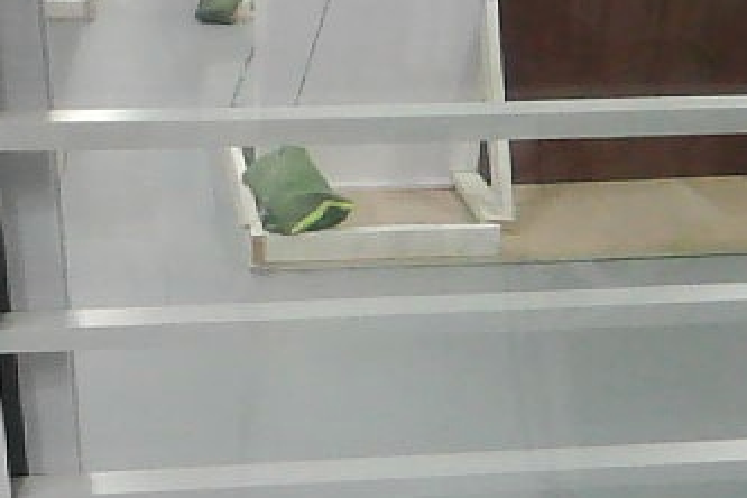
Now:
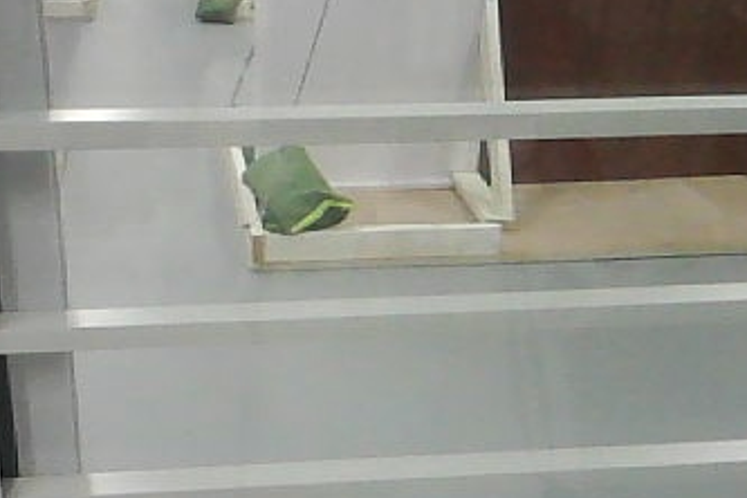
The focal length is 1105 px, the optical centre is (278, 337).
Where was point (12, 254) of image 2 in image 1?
[15, 254]
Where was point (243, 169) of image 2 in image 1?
[243, 169]
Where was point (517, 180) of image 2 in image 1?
[517, 180]
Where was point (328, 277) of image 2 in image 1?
[329, 277]
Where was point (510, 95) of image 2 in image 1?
[510, 95]
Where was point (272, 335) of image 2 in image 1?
[274, 335]
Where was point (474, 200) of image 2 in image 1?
[474, 201]
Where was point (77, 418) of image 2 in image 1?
[79, 417]
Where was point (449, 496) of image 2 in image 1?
[450, 496]
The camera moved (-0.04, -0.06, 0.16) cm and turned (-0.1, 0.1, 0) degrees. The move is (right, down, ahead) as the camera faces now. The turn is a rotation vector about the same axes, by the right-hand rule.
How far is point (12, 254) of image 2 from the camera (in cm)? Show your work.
Match in image 1: (15, 254)
Lens distortion: small
Corrected for the turn = (15, 254) rotated by (0.1, -0.1, 0) degrees = (13, 252)
Parallax in y = 252 - 254 = -2 px, too small to triangulate
Depth by eye ≈ 35.8 cm
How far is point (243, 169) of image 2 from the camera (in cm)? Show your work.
Match in image 1: (243, 169)
Lens distortion: small
Corrected for the turn = (243, 169) rotated by (0.1, -0.1, 0) degrees = (241, 167)
Parallax in x = 241 - 243 = -2 px, too small to triangulate
Depth by eye ≈ 35.5 cm
